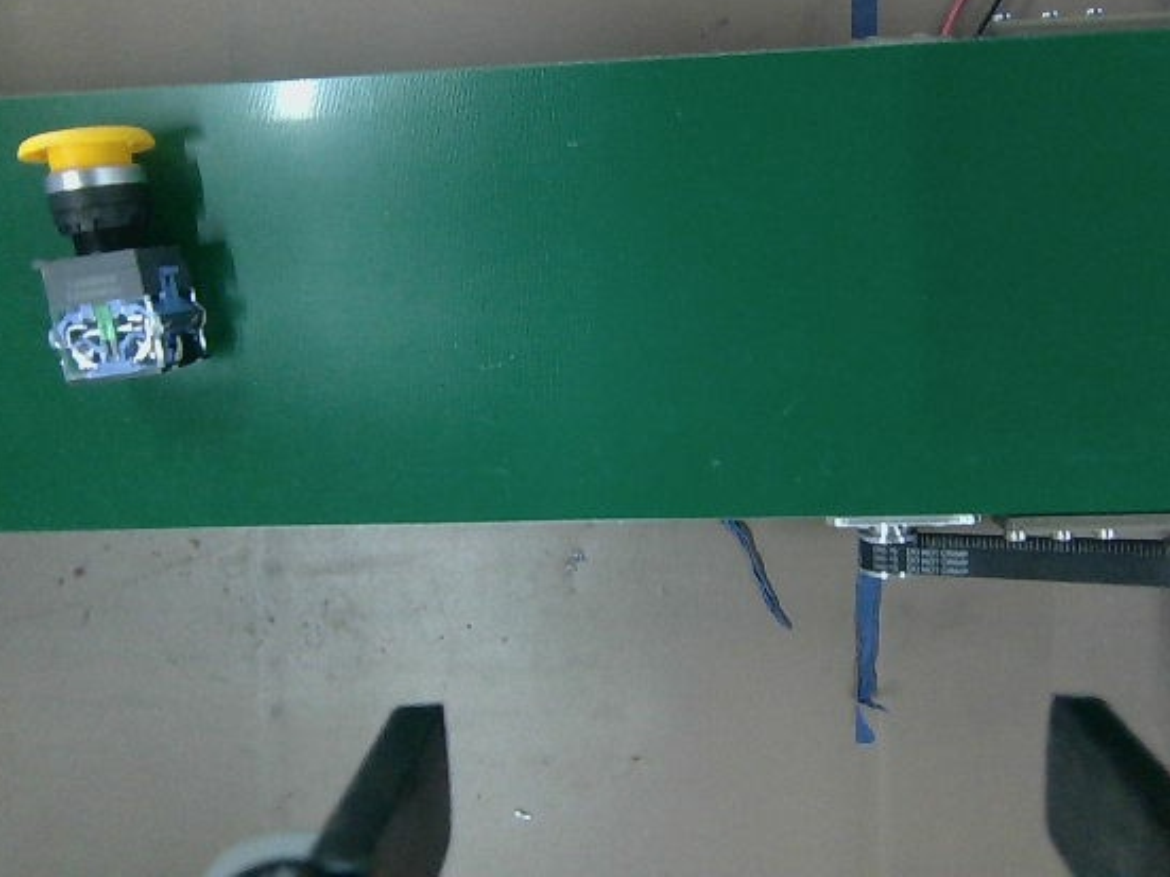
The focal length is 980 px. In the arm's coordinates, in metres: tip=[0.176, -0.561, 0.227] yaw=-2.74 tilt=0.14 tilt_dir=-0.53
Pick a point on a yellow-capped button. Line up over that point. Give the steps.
Yellow-capped button: at (81, 145)
Going straight down, the gripper lands at: (751, 524)
Gap right in the picture ≈ -0.210 m
Gap up in the picture ≈ 0.136 m
Picture right, in the arm's axes = (cos(yaw), sin(yaw)) = (cos(-2.74), sin(-2.74)) = (-0.920, -0.391)
Picture up, in the arm's axes = (-sin(yaw), cos(yaw)) = (0.391, -0.920)
Move = gap right × picture right + gap up × picture up = -0.210 × (-0.920, -0.391) + 0.136 × (0.391, -0.920) = (0.246, -0.043) m
New position = tip + move = (0.176, -0.561) + (0.246, -0.043) = (0.422, -0.604) m
Length of the move = √(0.246² + (-0.043)²) = 0.250 m
Lined up already (within 0.02 m)? 0.250 ≥ 0.02, so no
